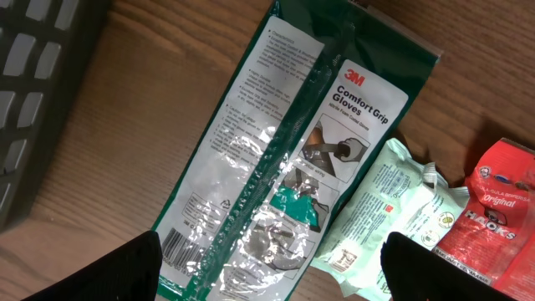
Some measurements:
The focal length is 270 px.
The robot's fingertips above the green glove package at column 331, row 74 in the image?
No.

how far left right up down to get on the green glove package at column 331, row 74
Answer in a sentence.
Go 4.9 centimetres right and 3.2 centimetres up.

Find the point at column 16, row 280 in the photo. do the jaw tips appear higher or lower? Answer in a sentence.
The jaw tips are higher in the photo.

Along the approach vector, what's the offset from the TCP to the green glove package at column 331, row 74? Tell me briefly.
14.5 centimetres more.

